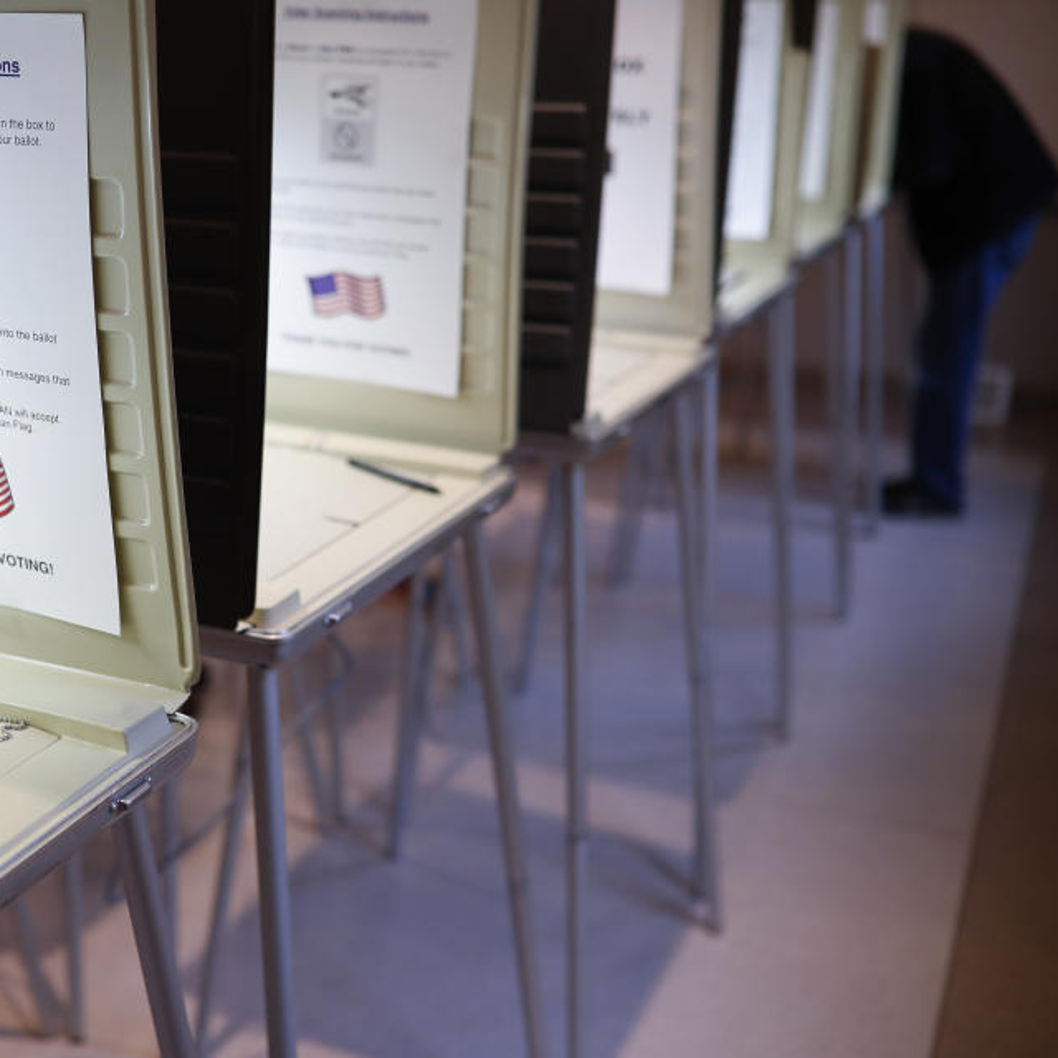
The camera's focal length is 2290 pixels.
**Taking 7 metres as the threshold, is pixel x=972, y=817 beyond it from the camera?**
No

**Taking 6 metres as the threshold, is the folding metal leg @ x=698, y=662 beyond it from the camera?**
No

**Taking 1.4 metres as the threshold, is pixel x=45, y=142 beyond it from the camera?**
Yes

